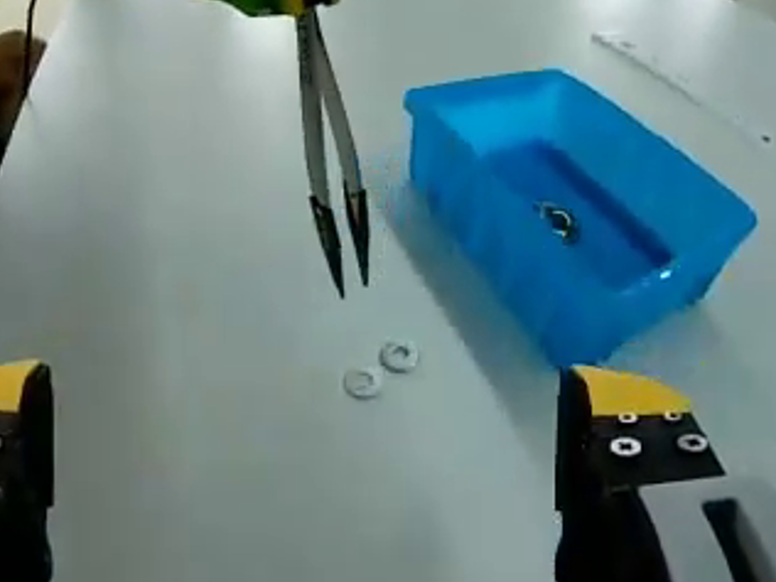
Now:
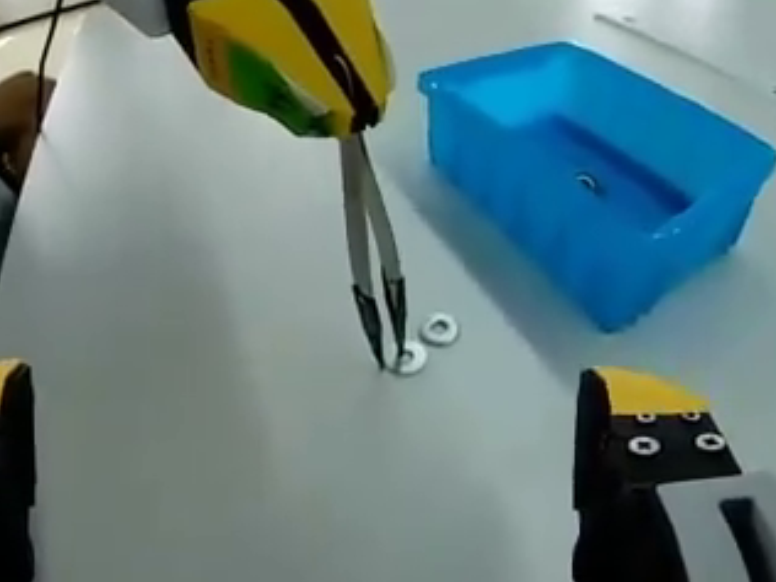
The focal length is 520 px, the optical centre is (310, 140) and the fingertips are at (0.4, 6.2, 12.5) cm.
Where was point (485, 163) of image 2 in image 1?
[463, 191]
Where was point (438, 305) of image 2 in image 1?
[401, 331]
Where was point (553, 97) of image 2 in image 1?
[539, 124]
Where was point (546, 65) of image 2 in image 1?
[535, 92]
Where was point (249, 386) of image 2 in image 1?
[212, 390]
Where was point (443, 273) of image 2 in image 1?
[410, 298]
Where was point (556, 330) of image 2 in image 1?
[516, 370]
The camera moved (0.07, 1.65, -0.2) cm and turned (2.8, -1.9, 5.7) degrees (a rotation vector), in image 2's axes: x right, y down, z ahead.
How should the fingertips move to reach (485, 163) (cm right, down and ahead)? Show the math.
In image 1: (463, 191)
Lens distortion: small
With the camera's turn undone = (463, 191) rotated by (-2.8, 1.9, -5.7) degrees = (488, 201)
Disparity in y = 201 − 163 = 38 px
Pixels from centre = 201 − 140 = 61 px
Depth = (focal length × move down − pixels from centre × move ahead) / disparity = (520 × 1.65 − 61 × (-0.2)) / 38 = (858 − (-12.2)) / 38 = 870.2 / 38 = 22.9 cm
Right of the camera ≈ 8.0 cm
Down from the camera ≈ 1.1 cm
Offset = (right, down, depth) − fingertips = (8.0, 1.1, 22.9) − (0.4, 6.2, 12.5) = (7.6, -5.1, 10.4) cm
If I closed now, would that point be between the fingertips? no
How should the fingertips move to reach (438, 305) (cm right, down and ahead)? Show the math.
In image 1: (401, 331)
Lens distortion: small
With the camera's turn undone = (401, 331) rotated by (-2.8, 1.9, -5.7) degrees = (441, 351)
Disparity in y = 351 − 305 = 46 px
Pixels from centre = 351 − 140 = 211 px
Depth = (focal length × move down − pixels from centre × move ahead) / disparity = (520 × 1.65 − 211 × (-0.2)) / 46 = (858 − (-42.2)) / 46 = 900.2 / 46 = 19.6 cm
Right of the camera ≈ 5.1 cm
Down from the camera ≈ 6.6 cm
Offset = (right, down, depth) − fingertips = (5.1, 6.6, 19.6) − (0.4, 6.2, 12.5) = (4.7, 0.4, 7.1) cm
If I closed now, would that point be between the fingertips? no
